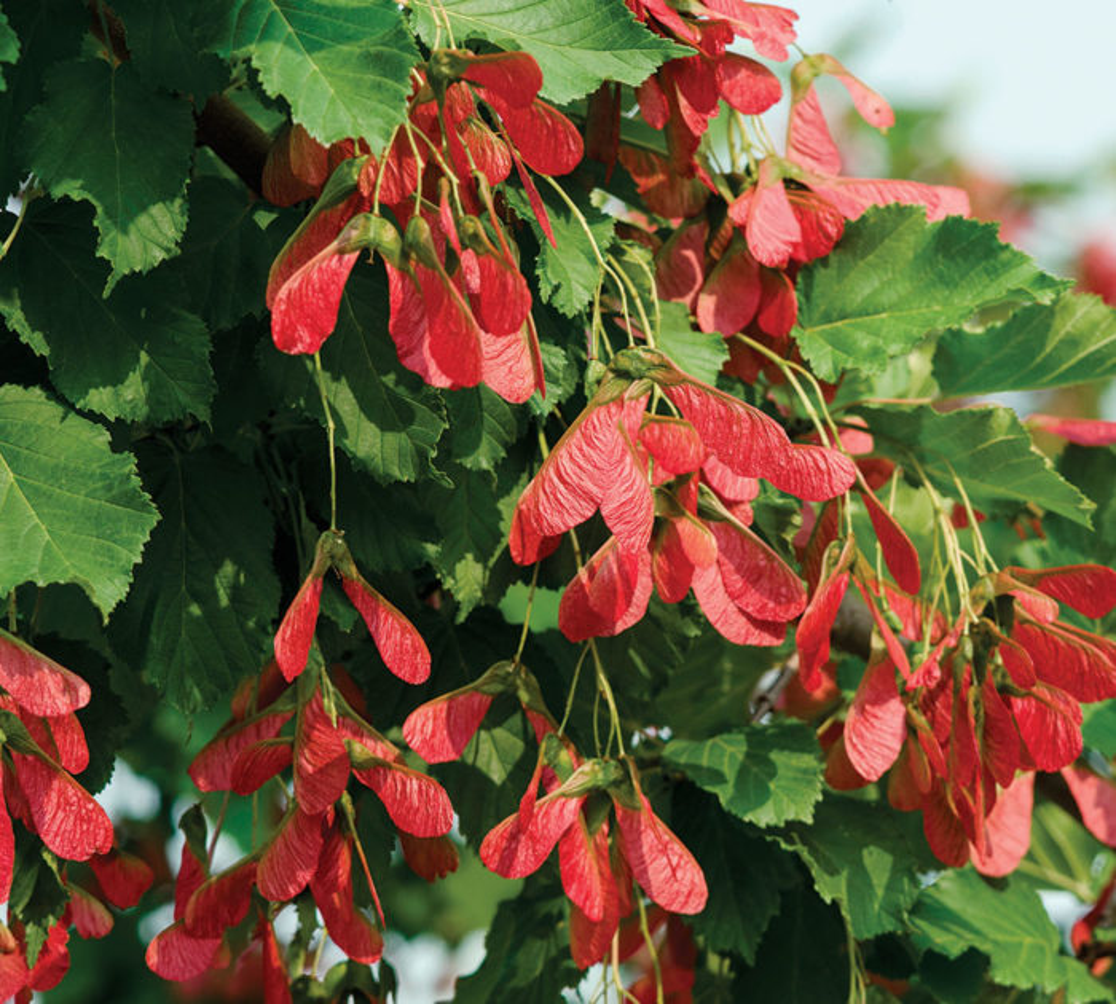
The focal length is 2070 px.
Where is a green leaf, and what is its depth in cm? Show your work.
Location: (904, 286)
Opposite edges: (799, 321), (1022, 254)
Span in pixels = sqrt((1022 - 799)^2 + (321 - 254)^2) = 233 px
Physical span ≈ 3.8 cm
Depth = focal length * physical span / span in pixels = 2070 * 3.8 / 233 = 33.8 cm
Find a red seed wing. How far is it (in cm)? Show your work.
Location: (584, 482)
Opposite edges: (518, 563), (646, 400)
Span in pixels = sqrt((646 - 518)^2 + (563 - 400)^2) = 207 px
Physical span ≈ 2.6 cm
Depth = focal length * physical span / span in pixels = 2070 * 2.6 / 207 = 26.0 cm
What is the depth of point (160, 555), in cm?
29.8
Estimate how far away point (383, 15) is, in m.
0.260
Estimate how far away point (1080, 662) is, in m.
0.295
